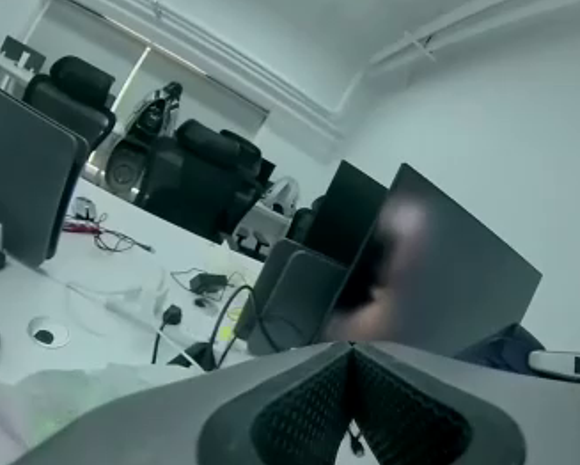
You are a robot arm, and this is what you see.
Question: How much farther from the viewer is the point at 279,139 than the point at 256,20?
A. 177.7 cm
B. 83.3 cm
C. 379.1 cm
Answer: B

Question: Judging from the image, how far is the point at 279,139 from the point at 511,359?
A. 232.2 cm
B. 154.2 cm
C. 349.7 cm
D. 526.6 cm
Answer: C

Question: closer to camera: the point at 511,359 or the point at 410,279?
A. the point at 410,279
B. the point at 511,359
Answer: B

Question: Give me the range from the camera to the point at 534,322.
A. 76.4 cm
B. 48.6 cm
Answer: A

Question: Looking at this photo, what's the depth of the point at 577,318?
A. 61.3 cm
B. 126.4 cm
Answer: A

